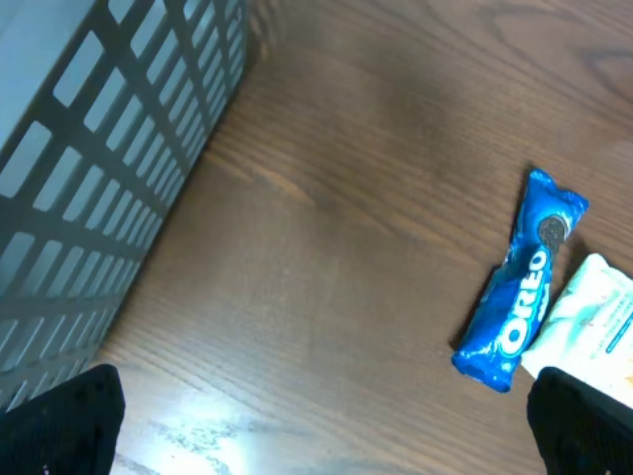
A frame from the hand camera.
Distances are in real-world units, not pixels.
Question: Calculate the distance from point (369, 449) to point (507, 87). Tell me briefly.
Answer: 0.358 m

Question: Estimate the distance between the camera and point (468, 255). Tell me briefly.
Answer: 0.386 m or so.

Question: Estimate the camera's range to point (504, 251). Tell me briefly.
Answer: Looks like 0.388 m.

